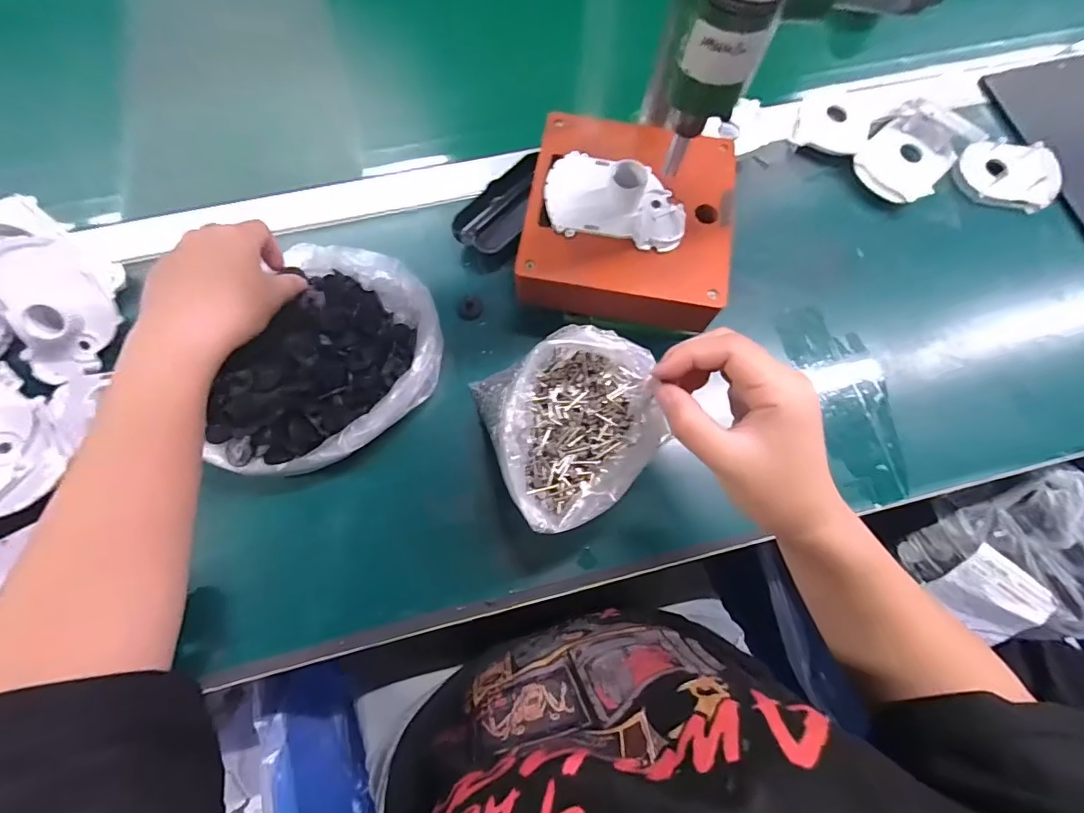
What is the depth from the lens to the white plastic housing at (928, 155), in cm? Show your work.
Opposite edges: (955, 112), (874, 194)
True size across the line of sight ~ 10.5 cm
Size in the image = sqrt((955 - 874)**2 + (194 - 112)**2) = 115 px
Focal length ~ 490 px
Depth = focal length * true size / size in the image = 490 * 10.5 / 115 = 44.7 cm
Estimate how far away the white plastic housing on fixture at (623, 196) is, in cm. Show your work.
Opposite edges: (543, 189), (685, 214)
True size across the line of sight ~ 10.4 cm
Size in the image = sqrt((685 - 543)**2 + (214 - 189)**2) = 144 px
Depth = focal length * true size / size in the image = 490 * 10.4 / 144 = 35.4 cm
